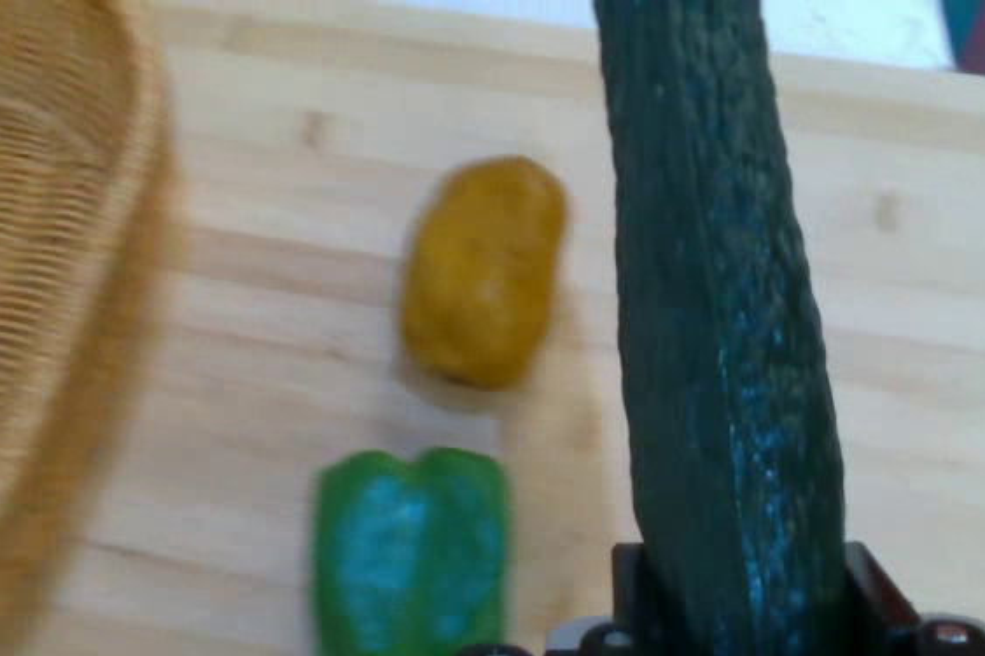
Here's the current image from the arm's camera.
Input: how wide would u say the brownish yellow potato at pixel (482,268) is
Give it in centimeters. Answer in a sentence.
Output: The breadth of the brownish yellow potato at pixel (482,268) is about 5 centimeters.
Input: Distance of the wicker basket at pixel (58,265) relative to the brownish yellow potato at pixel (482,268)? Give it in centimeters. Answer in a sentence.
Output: The estimated distance from the wicker basket at pixel (58,265) to the brownish yellow potato at pixel (482,268) is 19 centimeters.
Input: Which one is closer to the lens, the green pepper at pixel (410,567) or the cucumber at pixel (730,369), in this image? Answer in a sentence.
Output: Between the green pepper at pixel (410,567) and the cucumber at pixel (730,369), the one closer to the camera is the cucumber.
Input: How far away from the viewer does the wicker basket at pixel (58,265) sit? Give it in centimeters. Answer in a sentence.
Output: Measured from the camera, the wicker basket at pixel (58,265) is 44 centimeters away.
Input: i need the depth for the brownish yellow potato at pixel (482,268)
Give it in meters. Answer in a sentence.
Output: The brownish yellow potato at pixel (482,268) sits 0.37 meters from the camera.
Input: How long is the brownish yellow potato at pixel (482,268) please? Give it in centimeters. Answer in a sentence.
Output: In real life, the brownish yellow potato at pixel (482,268) is about 8 centimeters long.
